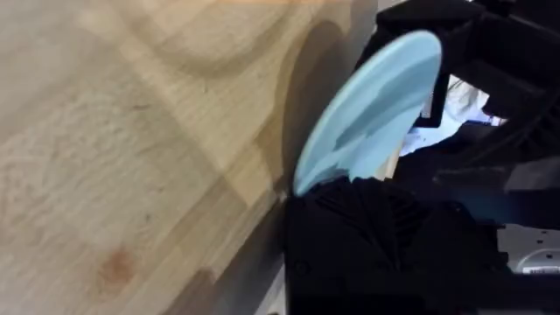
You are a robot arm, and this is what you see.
- Please tell me the depth of point 70,115 as seen from the camera. (Unit: millimeters)
- 61 mm
- distance camera point 228,44
(Unit: millimeters)
- 99 mm
- how much further back is point 457,49 compared to point 186,270
(Unit: millimeters)
- 86 mm
- Where along the depth axis is point 326,284, counting from the camera? (Unit: millimeters)
- 117 mm
- Hey, which is nearer the camera, point 211,124 or point 349,169?
- point 211,124
- Determine the distance from point 228,44 to point 457,49. (Unit: millimeters)
- 152 mm
